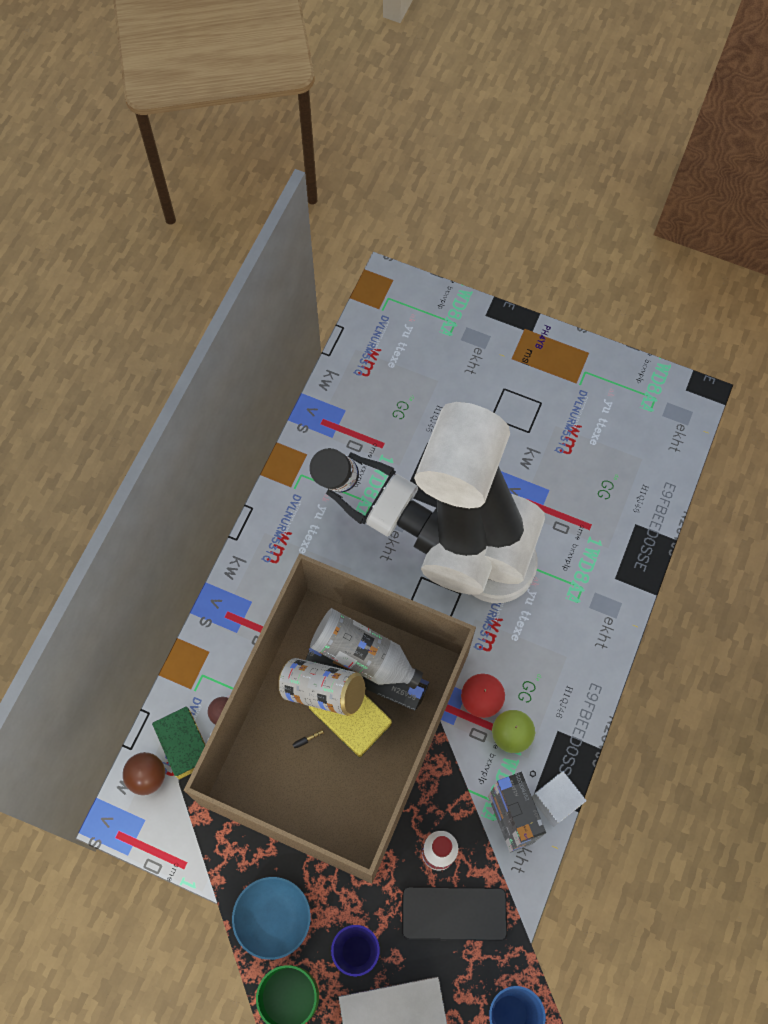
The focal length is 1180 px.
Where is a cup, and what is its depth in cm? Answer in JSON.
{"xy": [355, 950], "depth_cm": 180.9}
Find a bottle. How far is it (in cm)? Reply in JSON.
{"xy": [334, 470], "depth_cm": 179.8}
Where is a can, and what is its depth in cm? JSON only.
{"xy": [322, 686], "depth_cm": 177.9}
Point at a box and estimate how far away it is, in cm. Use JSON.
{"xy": [516, 812], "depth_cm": 172.5}
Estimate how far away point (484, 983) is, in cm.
179.7
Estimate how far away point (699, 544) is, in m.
2.820
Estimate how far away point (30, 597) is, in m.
2.763
